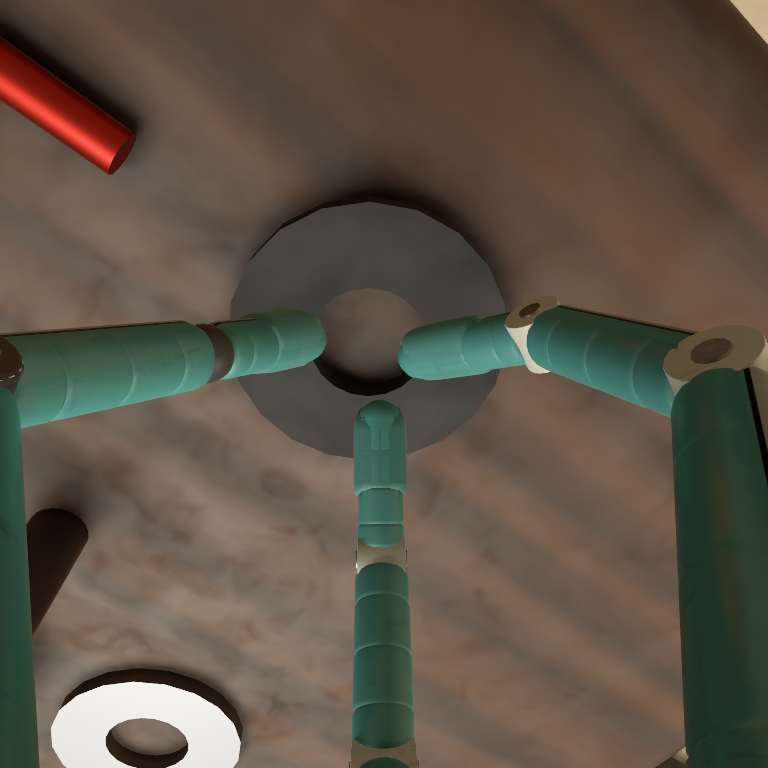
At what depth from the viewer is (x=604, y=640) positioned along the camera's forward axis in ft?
1.057

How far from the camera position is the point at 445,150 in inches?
8.28

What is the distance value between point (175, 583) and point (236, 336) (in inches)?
7.95

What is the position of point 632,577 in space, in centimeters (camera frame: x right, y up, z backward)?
(12.3, -9.6, -30.3)

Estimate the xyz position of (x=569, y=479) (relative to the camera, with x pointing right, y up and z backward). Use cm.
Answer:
(8.3, -4.3, -27.5)

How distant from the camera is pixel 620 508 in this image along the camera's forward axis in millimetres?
283

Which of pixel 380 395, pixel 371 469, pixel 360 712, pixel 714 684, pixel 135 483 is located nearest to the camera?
pixel 714 684

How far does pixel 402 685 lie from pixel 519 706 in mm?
242

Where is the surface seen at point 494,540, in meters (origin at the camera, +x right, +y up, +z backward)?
(0.052, -0.074, -0.288)

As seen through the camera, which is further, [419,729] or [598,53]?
[419,729]

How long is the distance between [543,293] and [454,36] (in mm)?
94

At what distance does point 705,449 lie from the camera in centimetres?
7.6

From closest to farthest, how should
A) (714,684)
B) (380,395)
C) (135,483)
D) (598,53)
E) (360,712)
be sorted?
(714,684) → (360,712) → (598,53) → (380,395) → (135,483)

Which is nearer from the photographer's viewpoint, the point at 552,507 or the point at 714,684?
the point at 714,684

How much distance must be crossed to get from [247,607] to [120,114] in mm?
223

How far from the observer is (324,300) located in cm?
22.0

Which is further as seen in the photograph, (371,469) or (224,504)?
(224,504)

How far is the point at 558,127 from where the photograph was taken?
20.9 cm

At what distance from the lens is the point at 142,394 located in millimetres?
110

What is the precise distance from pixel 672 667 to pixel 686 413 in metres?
0.314

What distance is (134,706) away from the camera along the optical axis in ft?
1.041

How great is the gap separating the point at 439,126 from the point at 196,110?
3.17 inches

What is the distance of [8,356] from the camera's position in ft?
0.285
